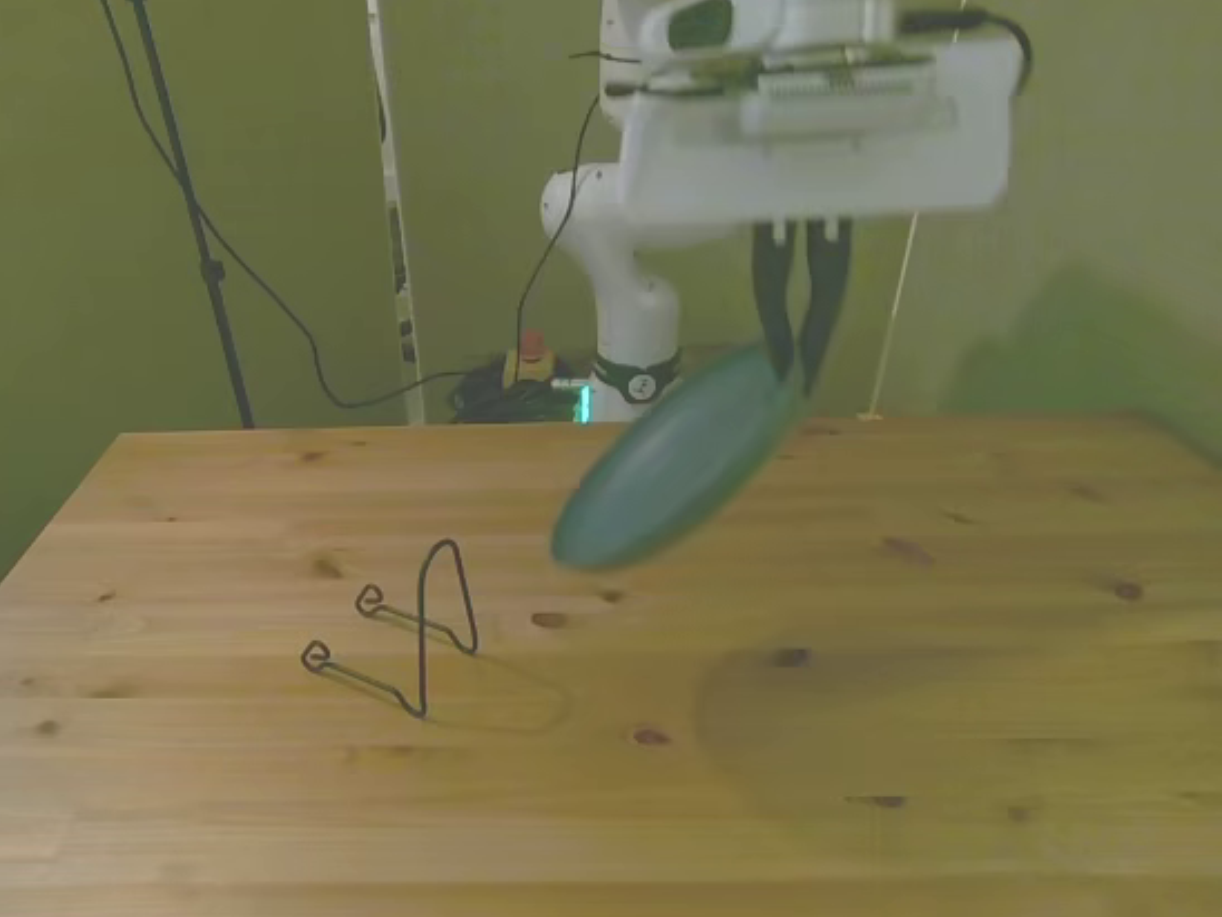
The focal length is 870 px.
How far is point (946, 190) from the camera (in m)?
0.442
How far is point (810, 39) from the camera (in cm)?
40.4
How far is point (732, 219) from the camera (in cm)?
46.1
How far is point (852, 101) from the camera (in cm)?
43.4
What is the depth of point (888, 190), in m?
0.446
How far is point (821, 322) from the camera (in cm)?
48.1
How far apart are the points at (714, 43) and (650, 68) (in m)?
0.032
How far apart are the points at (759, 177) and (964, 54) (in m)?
0.107
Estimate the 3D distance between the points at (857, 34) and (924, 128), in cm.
6.5
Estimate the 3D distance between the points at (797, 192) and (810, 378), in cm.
10.2
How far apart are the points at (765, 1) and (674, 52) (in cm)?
4.5
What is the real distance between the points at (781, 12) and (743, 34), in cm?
1.8
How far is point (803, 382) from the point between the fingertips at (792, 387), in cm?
1.3
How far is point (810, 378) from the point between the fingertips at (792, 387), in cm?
1.5
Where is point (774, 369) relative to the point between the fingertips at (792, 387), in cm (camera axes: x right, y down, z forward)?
-1.4, -0.9, -1.2
